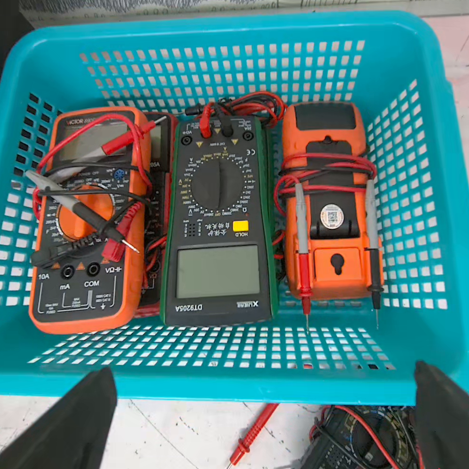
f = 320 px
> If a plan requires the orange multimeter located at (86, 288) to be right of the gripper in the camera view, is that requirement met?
no
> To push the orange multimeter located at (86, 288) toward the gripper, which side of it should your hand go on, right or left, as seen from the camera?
left
